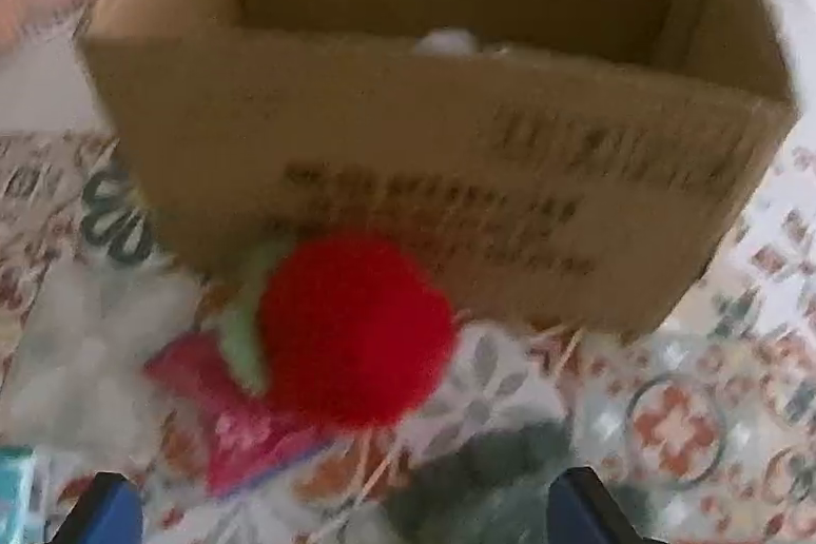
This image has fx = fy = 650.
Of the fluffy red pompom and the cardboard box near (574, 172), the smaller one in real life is the fluffy red pompom.
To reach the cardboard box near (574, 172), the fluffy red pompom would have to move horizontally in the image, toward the right.
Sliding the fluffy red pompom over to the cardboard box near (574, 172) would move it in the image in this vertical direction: up.
